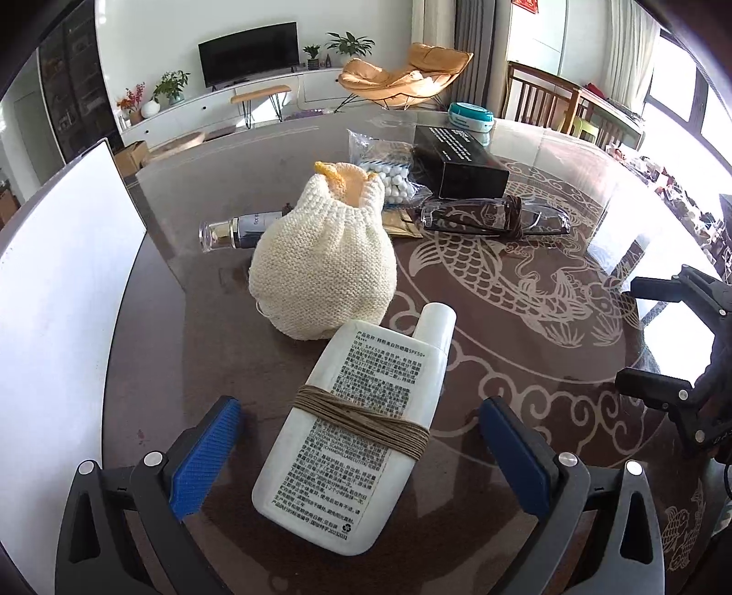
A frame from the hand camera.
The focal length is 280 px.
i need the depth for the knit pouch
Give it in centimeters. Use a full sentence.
The knit pouch lies at roughly 10.8 cm from the camera.

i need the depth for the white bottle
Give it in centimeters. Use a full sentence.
The white bottle lies at roughly 8.9 cm from the camera.

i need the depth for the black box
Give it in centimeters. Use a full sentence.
The black box lies at roughly 18.0 cm from the camera.

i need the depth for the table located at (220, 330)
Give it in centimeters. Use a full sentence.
The table lies at roughly 13.8 cm from the camera.

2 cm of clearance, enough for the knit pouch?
No

